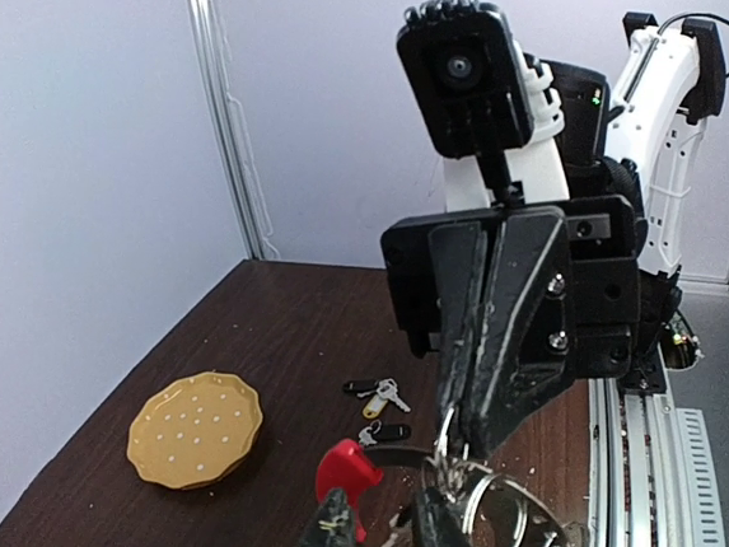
How far is the surface at 327,318 from me, looking through this camera? (in cm)
70.5
How far into the scene is the surface at 681,463, counting from the camera? (in cm)
35.8
camera to the surface at 280,106 distance pls
(in cm)
78.2
Would you say the surface at 145,342 is behind the surface at 276,517, depth-wise, from the camera's view? Write 1 for yes and 0 for no.
1
What's the extra depth of the surface at 388,54 beyond the surface at 291,461? (in cm)
19.0
For the log: distance between the surface at 681,463 and the surface at 145,342? (in cm)
82.0
How much is the distance from the surface at 280,106 to the surface at 388,54? (in cm)
24.1
